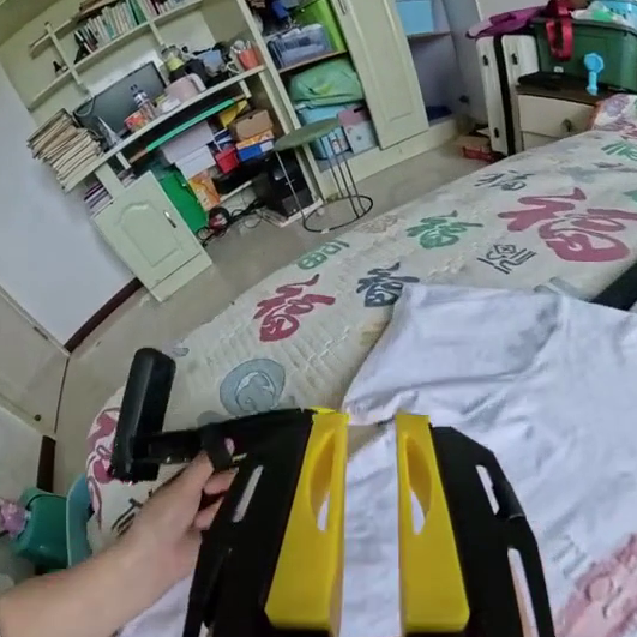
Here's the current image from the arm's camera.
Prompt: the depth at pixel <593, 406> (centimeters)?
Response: approx. 35.5cm

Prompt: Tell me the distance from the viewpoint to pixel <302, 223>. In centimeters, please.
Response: approx. 353.7cm

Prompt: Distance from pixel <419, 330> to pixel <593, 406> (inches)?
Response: approx. 12.2in

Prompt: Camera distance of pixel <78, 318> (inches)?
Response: approx. 147.7in

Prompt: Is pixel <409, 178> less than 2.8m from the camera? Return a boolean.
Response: false

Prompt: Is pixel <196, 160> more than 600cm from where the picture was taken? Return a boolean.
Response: false

